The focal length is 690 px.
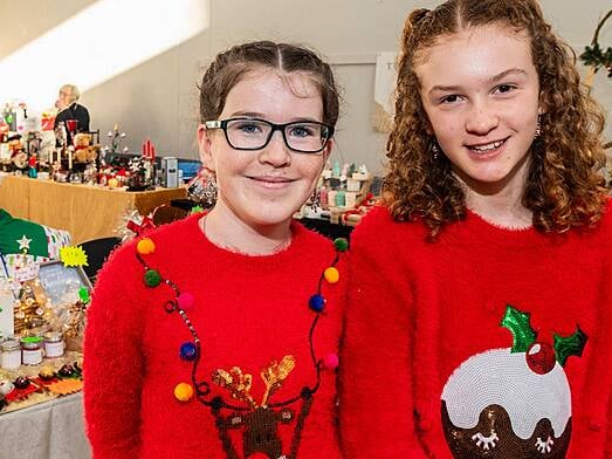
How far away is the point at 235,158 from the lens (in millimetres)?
1134

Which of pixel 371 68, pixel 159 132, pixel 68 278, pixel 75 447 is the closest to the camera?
pixel 75 447

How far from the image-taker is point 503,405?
1139mm

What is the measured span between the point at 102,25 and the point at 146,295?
7.48 meters

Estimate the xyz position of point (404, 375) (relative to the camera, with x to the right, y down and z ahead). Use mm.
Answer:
(166, 245, 1162)

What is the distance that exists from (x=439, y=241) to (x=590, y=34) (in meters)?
3.54

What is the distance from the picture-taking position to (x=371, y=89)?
5395 millimetres

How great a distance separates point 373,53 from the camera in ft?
17.5

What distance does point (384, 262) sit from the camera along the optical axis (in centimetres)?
119

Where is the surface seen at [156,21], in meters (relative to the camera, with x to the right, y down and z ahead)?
(-1.56, -2.17, 7.23)

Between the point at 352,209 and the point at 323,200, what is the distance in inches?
11.1

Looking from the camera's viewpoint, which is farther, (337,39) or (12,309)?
(337,39)

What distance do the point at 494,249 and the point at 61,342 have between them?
1.38 m

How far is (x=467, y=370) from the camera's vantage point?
1147 mm

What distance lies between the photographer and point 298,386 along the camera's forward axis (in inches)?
45.8

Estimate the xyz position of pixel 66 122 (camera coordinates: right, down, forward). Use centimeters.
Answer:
(-224, -100, 648)

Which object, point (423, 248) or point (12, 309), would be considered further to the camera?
point (12, 309)

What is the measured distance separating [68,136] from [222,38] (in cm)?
172

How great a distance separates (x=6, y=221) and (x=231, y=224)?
66.6 inches

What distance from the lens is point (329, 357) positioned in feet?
3.89

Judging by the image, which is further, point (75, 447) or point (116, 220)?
point (116, 220)

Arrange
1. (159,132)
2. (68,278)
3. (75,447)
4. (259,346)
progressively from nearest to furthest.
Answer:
1. (259,346)
2. (75,447)
3. (68,278)
4. (159,132)

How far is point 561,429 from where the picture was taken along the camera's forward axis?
114 cm
